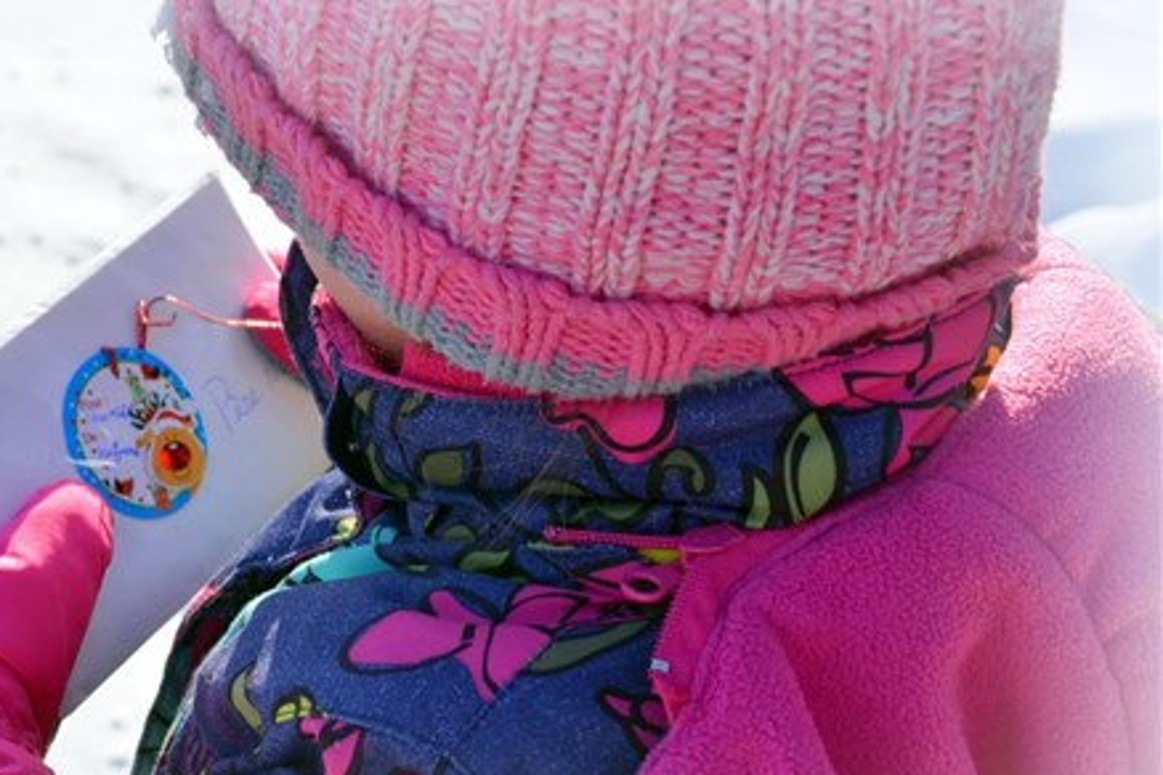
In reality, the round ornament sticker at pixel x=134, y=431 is 6 cm wide.
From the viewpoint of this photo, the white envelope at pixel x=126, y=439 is 87 cm away.
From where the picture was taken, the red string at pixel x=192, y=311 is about 89 cm away.
